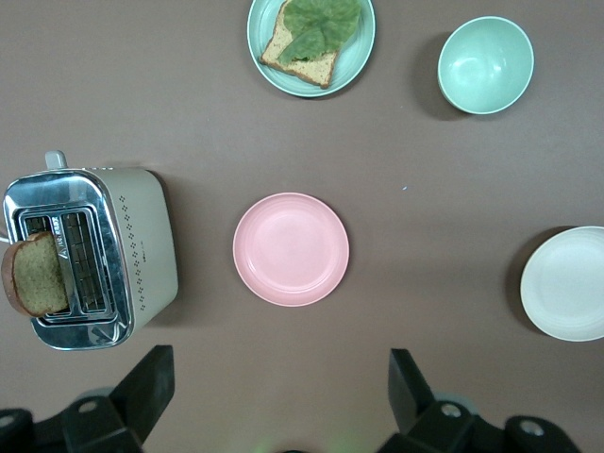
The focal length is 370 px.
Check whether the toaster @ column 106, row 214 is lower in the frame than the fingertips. No.
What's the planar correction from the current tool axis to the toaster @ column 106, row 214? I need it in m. Aligning the claw with the toaster @ column 106, row 214 in the tool frame takes 0.251 meters left and 0.055 meters up.
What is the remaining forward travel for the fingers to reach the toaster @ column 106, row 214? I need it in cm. I'd say 31.8 centimeters.
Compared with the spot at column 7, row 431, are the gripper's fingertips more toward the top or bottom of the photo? The gripper's fingertips are closer to the top edge than the spot at column 7, row 431.
